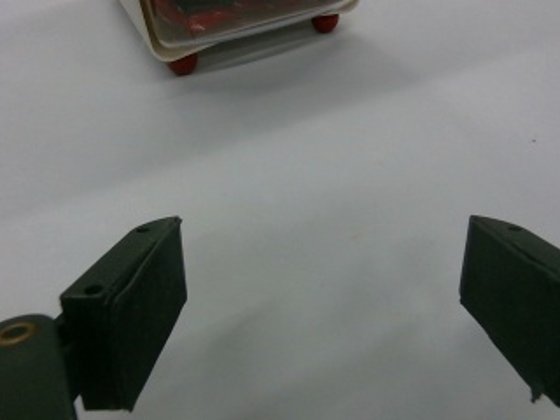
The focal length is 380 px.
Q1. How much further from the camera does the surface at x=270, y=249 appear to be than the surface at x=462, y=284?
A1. 4.4 cm

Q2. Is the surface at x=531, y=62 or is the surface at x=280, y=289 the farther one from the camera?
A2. the surface at x=531, y=62

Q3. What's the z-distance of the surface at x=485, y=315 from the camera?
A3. 8.4 cm

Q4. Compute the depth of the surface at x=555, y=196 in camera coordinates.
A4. 14.9 cm

